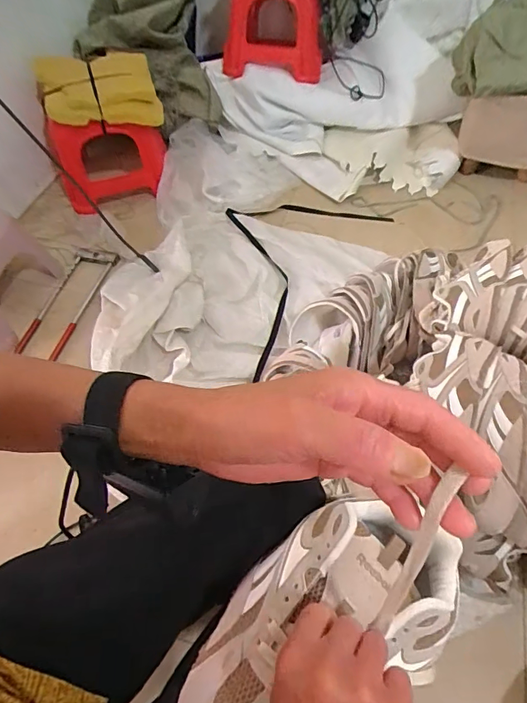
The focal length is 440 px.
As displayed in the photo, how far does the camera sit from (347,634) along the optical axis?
26.5cm

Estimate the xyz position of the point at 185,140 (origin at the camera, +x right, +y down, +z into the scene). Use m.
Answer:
(-0.242, -0.653, 1.353)

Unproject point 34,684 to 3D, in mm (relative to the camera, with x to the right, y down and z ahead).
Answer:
(-180, 262, 343)

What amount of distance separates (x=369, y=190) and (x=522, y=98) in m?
0.405

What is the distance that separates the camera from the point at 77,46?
1.203m

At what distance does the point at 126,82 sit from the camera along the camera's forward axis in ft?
3.694

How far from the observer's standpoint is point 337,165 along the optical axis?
4.346ft

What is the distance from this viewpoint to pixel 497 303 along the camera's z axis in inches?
25.28

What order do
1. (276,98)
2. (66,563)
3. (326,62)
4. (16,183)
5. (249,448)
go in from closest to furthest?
(249,448), (66,563), (16,183), (276,98), (326,62)

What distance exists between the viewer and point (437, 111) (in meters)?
1.336

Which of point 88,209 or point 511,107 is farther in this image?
point 88,209

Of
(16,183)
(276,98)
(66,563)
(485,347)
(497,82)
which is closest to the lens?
(66,563)

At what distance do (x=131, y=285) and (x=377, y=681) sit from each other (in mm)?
940

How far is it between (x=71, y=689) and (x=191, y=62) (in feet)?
5.025

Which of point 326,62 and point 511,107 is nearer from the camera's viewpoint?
point 511,107

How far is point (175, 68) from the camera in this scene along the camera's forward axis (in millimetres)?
1290

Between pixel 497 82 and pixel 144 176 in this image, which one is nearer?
pixel 497 82

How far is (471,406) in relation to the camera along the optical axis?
1.878 feet

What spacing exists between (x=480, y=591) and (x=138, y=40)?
1.587m

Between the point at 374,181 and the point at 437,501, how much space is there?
123.0 cm

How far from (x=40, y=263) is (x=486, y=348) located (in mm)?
1037

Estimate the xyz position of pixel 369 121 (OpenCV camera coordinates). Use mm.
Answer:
(328, -712, 1350)

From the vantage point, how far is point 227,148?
1268 mm
